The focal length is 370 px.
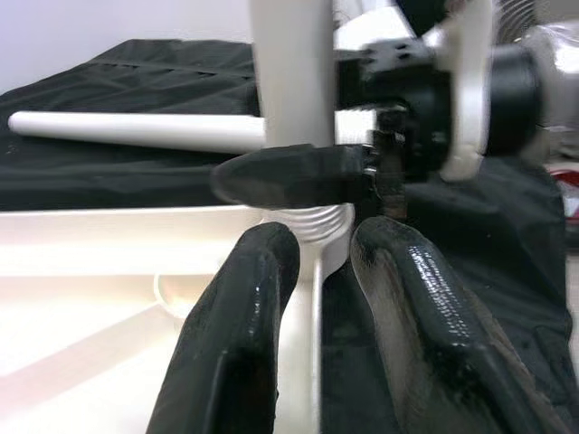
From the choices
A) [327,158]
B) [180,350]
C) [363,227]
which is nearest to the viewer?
[180,350]

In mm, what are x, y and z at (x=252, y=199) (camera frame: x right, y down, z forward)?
(-18, -7, 158)

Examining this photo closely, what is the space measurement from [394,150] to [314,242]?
68mm

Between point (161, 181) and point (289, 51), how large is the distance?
20.7cm

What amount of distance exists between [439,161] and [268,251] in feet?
0.360

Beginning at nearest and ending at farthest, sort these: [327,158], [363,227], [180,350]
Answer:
[180,350]
[363,227]
[327,158]

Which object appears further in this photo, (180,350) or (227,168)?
(227,168)

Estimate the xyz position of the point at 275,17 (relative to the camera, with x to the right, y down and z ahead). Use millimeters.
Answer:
(-7, -82, 148)

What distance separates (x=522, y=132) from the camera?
15.6cm

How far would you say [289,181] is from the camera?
5.89 inches

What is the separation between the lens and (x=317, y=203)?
6.17 inches

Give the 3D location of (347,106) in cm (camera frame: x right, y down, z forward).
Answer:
(2.5, -5.2, 17.2)

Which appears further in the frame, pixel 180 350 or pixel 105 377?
pixel 105 377

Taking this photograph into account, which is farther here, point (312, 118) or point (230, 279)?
point (312, 118)

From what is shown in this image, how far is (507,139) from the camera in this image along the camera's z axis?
0.159 meters

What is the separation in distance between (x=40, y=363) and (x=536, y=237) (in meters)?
0.304

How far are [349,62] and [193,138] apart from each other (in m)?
0.221

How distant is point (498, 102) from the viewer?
150 mm

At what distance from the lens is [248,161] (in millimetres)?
154

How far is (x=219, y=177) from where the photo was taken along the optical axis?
16.0cm

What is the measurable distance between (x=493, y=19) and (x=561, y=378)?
0.180 meters

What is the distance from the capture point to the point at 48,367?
0.603ft

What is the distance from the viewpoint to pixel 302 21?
14.7 centimetres
